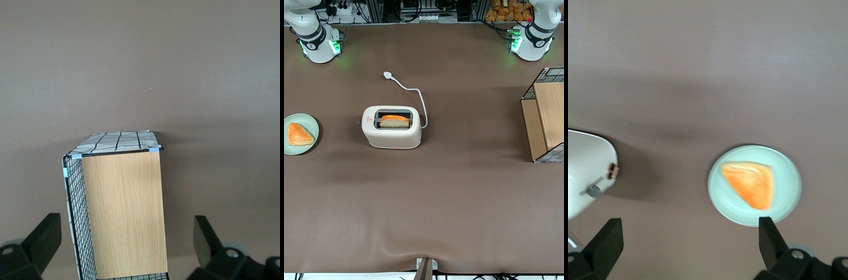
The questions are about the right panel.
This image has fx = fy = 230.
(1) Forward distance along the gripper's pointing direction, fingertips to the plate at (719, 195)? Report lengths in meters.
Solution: 0.377 m
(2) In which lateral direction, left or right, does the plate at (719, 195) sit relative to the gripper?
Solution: Right
